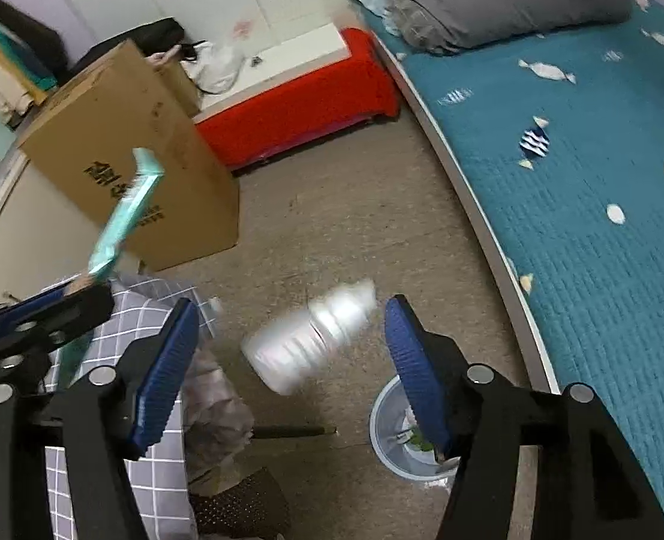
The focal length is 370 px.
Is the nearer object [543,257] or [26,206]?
[543,257]

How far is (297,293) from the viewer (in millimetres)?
1214

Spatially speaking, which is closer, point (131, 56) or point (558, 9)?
point (558, 9)

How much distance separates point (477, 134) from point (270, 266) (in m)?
0.831

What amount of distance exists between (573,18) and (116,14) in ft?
5.715

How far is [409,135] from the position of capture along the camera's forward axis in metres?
1.386

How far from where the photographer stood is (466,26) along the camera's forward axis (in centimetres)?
79.7

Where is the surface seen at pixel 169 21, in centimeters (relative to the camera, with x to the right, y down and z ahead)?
(-64.0, -97.5, 112.5)

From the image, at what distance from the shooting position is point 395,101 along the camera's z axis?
4.452 feet

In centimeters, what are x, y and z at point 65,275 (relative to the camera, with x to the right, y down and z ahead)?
(-89.4, 5.6, 101.9)

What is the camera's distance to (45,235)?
0.955m

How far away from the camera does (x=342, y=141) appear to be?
1.500 meters

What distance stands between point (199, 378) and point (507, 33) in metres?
1.126

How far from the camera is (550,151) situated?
25.61 inches

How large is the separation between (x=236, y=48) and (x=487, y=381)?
1676mm

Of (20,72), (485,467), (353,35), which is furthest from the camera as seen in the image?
(353,35)

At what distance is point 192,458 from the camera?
478 millimetres

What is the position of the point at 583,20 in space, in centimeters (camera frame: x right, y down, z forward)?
(82.1, -70.6, 74.7)

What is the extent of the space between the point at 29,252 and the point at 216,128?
33.58 inches

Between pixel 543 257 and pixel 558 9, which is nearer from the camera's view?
pixel 543 257

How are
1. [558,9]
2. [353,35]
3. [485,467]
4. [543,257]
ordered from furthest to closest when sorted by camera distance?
[353,35]
[558,9]
[543,257]
[485,467]

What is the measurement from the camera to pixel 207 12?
3.939ft

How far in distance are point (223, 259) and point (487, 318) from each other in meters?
0.968
